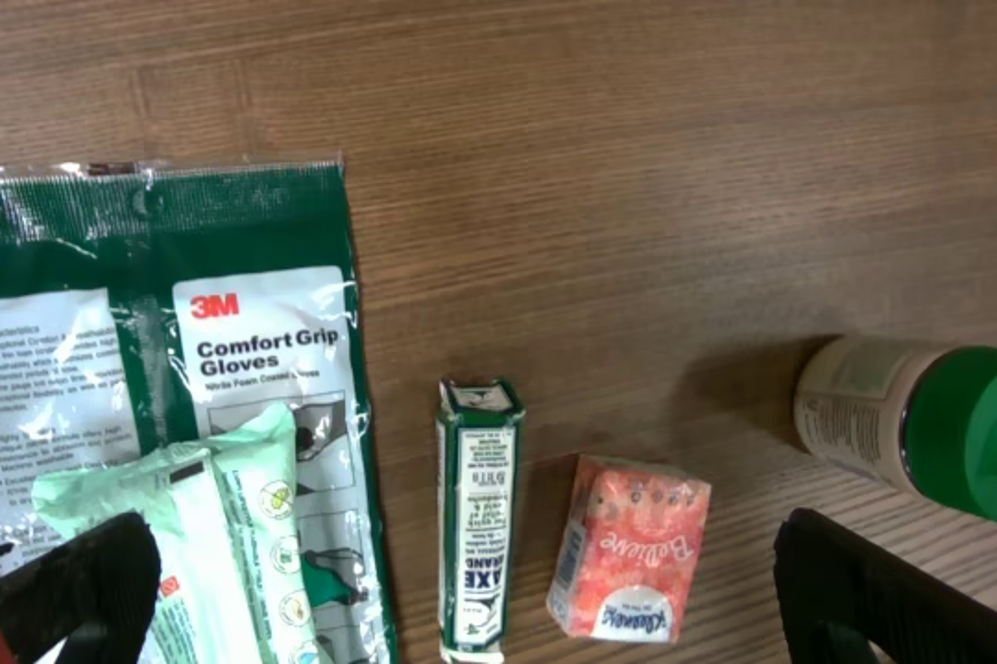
the green-lidded jar at 931,415 side-to-side offset relative to the gripper:
Right 17.5 cm
TCP approach offset of the green-lidded jar at 931,415:
11.8 cm
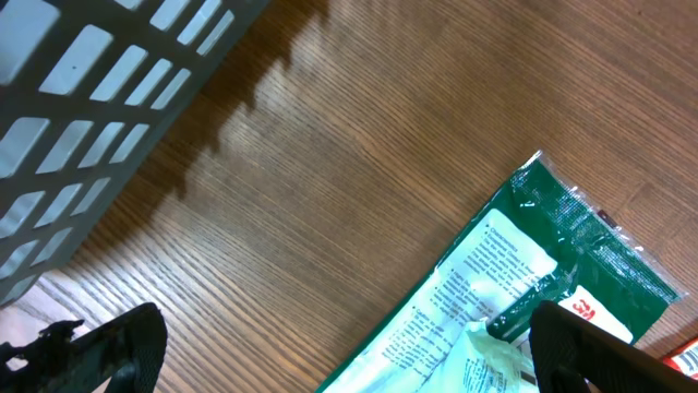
the green packet side-to-side offset relative to the gripper:
Right 11.7 cm
TCP approach offset of the green packet:
11.3 cm
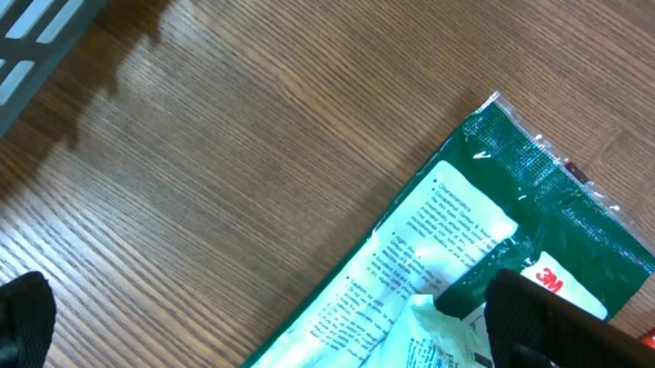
the green packet side-to-side offset relative to the gripper:
Right 11.9 cm
TCP approach offset of the green packet:
11.3 cm
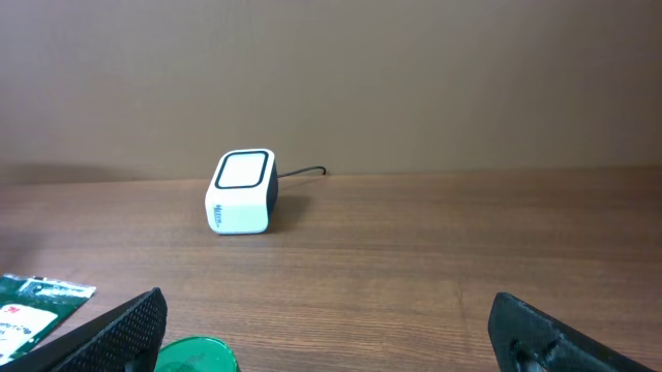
the green packet side-to-side offset relative to the gripper:
Left 33.1 cm
TCP approach offset of the green-lidded jar:
7.3 cm
